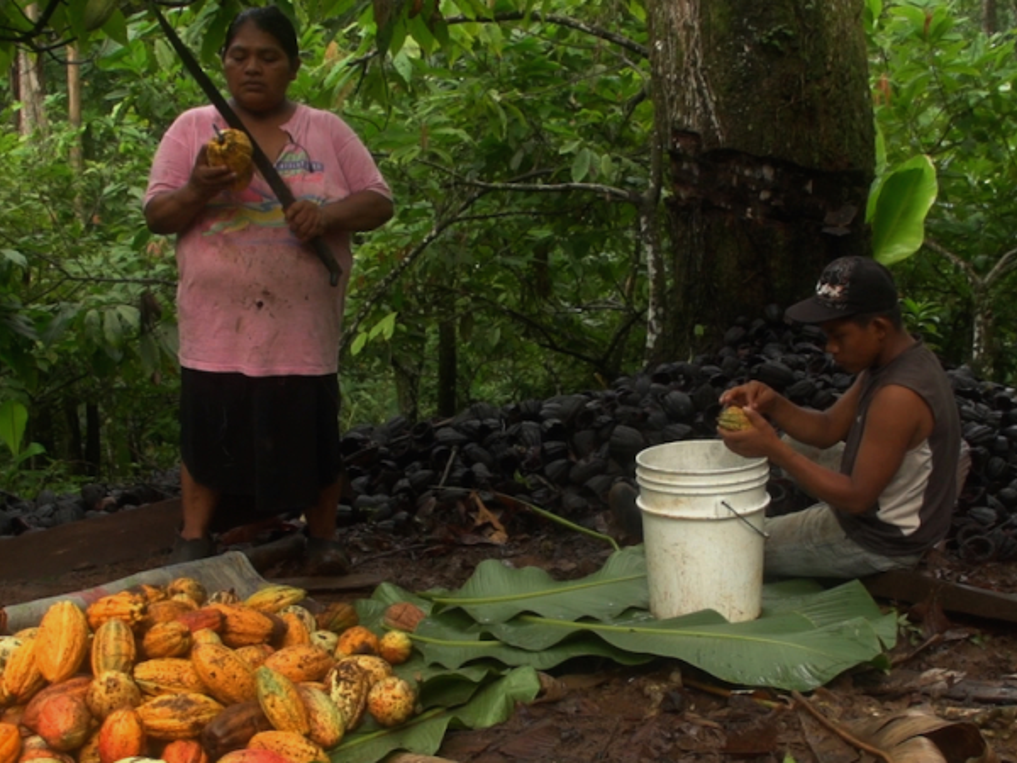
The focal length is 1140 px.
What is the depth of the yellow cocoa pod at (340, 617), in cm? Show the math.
Edge pixels: (316, 618), (359, 618)
Real size ≈ 9.8 cm
Size in the image = 359 - 316 = 43 px
Distance from the camera = focal length × real size / size in the image = 1140 × 9.8 / 43 = 259.8 cm
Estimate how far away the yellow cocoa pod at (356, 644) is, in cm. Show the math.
Edge pixels: (335, 645), (378, 645)
Real size ≈ 9.0 cm
Size in the image = 378 - 335 = 43 px
Distance from the camera = focal length × real size / size in the image = 1140 × 9.0 / 43 = 238.6 cm
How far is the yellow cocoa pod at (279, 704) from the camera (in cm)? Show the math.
Edge pixels: (266, 665), (297, 734)
Real size ≈ 13.4 cm
Size in the image = √((297 - 266)² + (734 - 665)²) = 76 px
Distance from the camera = focal length × real size / size in the image = 1140 × 13.4 / 76 = 201.0 cm
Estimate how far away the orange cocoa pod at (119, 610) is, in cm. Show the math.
Edge pixels: (85, 612), (146, 606)
Real size ≈ 12.4 cm
Size in the image = √((146 - 85)² + (612 - 606)²) = 61 px
Distance from the camera = focal length × real size / size in the image = 1140 × 12.4 / 61 = 231.7 cm
